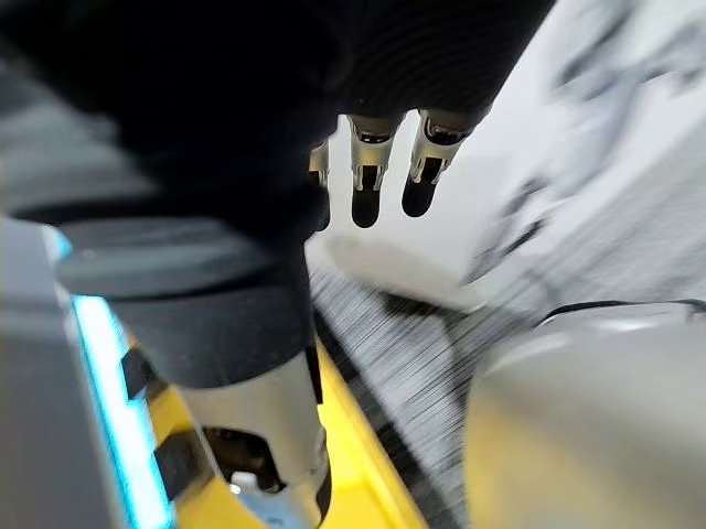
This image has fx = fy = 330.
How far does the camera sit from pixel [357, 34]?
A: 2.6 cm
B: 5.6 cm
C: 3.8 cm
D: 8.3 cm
B: 5.6 cm
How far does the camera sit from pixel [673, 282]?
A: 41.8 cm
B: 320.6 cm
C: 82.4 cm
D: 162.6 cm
A: 41.8 cm
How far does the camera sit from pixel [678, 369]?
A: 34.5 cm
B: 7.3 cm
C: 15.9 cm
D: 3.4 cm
C: 15.9 cm
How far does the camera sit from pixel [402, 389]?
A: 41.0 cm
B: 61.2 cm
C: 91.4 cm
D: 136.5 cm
B: 61.2 cm
